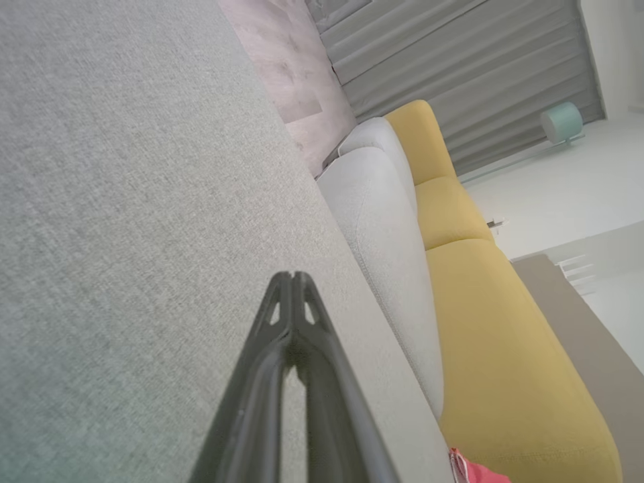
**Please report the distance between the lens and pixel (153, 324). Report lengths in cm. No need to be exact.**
~13 centimeters

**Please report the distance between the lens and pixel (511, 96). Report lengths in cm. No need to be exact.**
~327 centimeters

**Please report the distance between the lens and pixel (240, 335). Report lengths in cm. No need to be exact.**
~17 centimeters

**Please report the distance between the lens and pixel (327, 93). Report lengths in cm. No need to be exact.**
~259 centimeters

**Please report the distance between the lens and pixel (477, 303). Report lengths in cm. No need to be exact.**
~122 centimeters

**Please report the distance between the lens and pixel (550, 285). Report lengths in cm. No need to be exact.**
~160 centimeters

